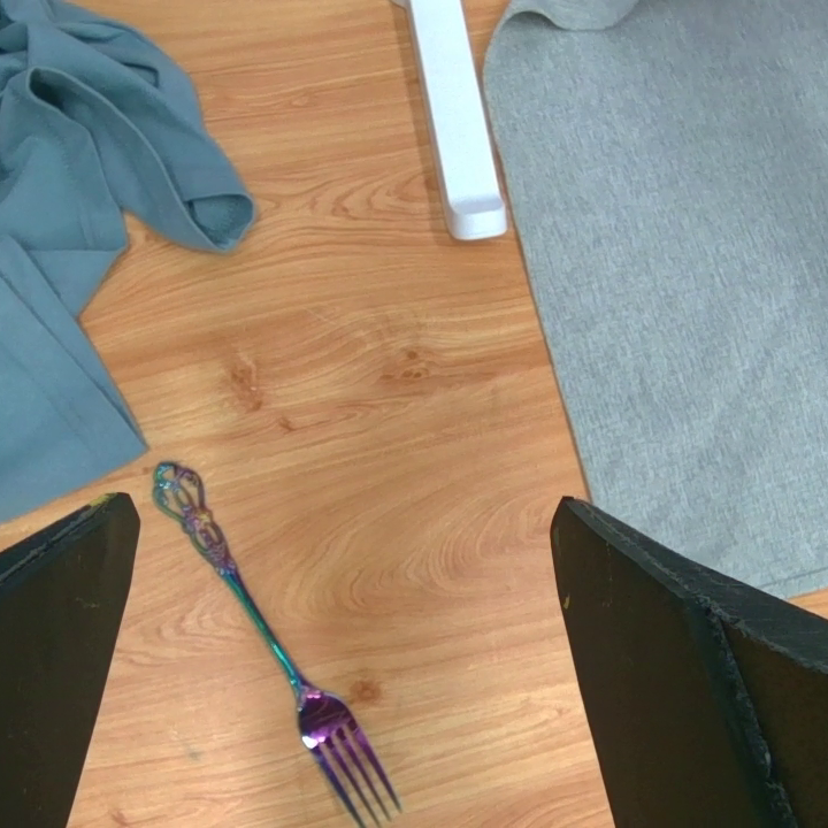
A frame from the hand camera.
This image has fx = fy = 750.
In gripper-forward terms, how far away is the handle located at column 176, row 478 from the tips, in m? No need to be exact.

about 0.14 m

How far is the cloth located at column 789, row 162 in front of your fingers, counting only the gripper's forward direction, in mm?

about 328 mm

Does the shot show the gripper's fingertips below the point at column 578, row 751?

no

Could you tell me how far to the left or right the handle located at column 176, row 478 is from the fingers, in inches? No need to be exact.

left by 4 in

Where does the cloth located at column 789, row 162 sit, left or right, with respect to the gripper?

right

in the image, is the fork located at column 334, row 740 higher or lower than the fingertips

lower

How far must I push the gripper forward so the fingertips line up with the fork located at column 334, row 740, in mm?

about 34 mm

